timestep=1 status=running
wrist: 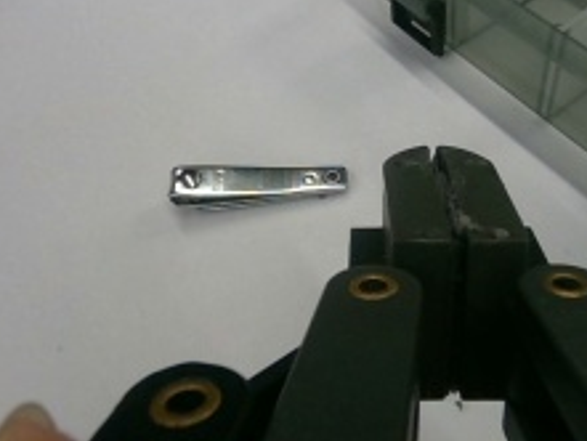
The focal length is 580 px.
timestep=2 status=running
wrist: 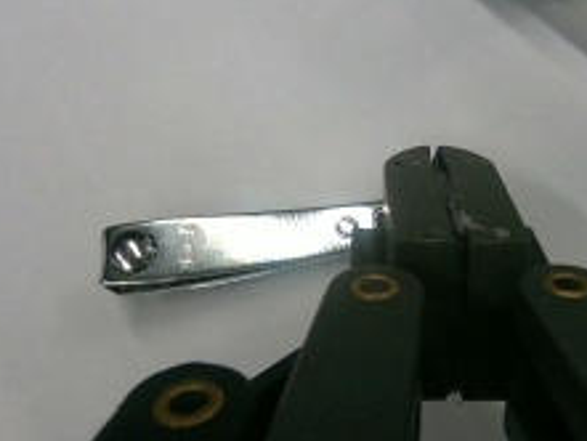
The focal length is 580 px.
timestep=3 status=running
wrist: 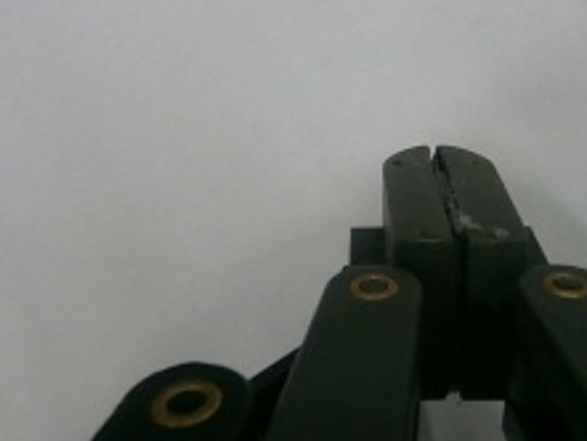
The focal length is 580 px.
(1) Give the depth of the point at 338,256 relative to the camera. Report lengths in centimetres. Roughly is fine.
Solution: approximately 11 cm
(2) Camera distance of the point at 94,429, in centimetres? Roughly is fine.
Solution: approximately 11 cm
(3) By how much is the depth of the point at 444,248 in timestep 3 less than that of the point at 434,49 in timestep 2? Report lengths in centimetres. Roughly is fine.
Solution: 5 cm
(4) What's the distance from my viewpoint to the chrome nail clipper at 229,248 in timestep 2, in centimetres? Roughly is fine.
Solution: approximately 11 cm
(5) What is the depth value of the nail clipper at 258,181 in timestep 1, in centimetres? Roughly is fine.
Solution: approximately 19 cm
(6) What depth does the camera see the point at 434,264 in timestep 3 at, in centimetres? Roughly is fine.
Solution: approximately 7 cm
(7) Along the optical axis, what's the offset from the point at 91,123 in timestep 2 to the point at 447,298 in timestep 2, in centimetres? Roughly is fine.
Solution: approximately -6 cm
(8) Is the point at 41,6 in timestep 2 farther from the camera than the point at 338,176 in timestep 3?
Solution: yep
